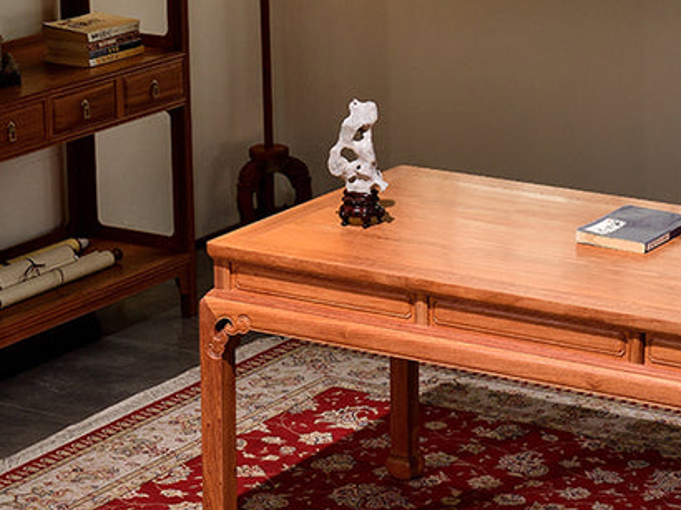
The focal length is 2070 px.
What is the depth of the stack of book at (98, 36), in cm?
642.2
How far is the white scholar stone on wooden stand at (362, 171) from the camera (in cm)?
480.1
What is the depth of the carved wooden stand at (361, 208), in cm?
479.7
